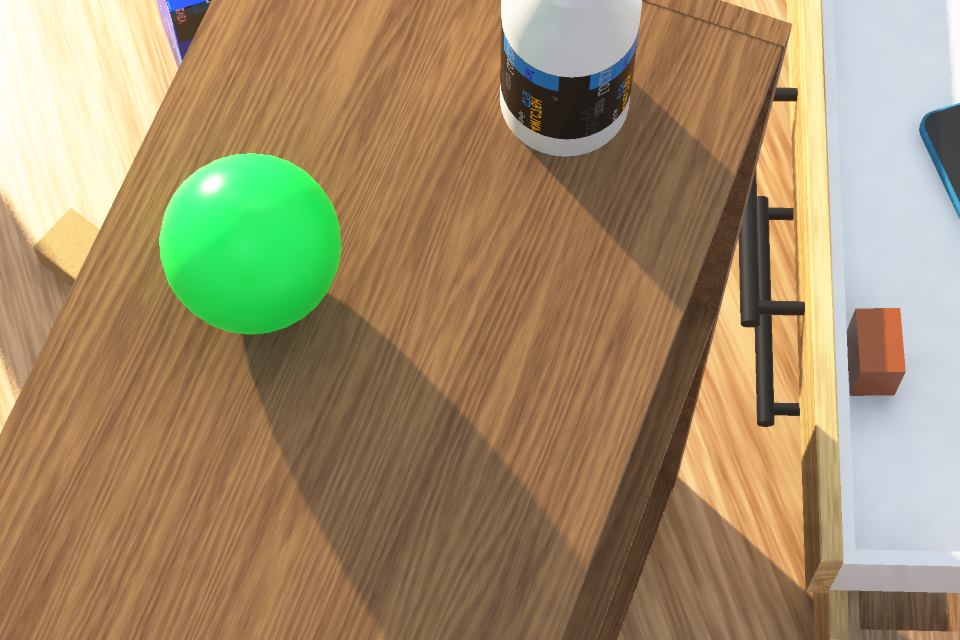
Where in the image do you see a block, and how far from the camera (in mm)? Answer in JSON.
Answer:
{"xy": [875, 352], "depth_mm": 1246}

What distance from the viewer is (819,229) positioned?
4.105ft

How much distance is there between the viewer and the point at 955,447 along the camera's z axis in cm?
126.4

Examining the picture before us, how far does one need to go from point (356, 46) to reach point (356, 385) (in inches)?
5.73

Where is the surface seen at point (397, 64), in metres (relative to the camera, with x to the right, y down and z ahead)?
(-0.033, -0.102, 0.912)

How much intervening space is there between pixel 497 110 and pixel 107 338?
0.583 ft

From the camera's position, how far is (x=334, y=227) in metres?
0.836

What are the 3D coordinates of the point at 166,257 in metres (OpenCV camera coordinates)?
(-0.114, -0.023, 0.829)

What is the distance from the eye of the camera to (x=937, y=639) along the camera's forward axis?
1.340 m

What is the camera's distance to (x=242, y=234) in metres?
0.811

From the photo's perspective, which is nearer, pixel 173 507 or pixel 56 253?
pixel 173 507

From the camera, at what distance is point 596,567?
1124 millimetres

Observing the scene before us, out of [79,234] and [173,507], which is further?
[79,234]

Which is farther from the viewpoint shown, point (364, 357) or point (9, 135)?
point (9, 135)

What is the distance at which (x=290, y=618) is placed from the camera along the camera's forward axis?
0.825m

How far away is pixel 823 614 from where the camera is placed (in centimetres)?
135.4

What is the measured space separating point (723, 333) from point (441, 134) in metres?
0.618

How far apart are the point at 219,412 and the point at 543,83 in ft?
0.567
